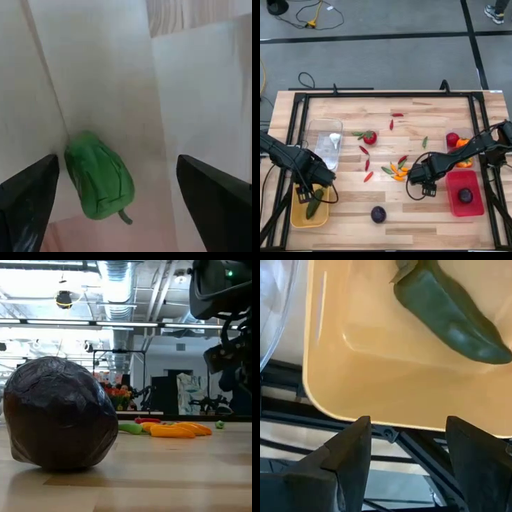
Input: Find the distance between the spot at (56,47) and the small green pepper at (99,180). Round it.
Output: 6 cm
Input: Estimate the camera's range to the spot at (42,232). Round it.
Output: 8 cm
Input: At what distance from the camera does the small green pepper at (99,180) appear? Round it.
Output: 9 cm
Input: Find the distance between the spot at (145,17) and the camera. Round it.
Output: 9 cm
Input: From where this photo was taken, how far away is the spot at (70,176)? Round it.
Output: 10 cm
Input: distance from the spot at (145,143) to the spot at (193,188)? Round it.
Output: 3 cm
Input: I'd like the distance from the camera to the spot at (193,188). Round it.
Output: 9 cm
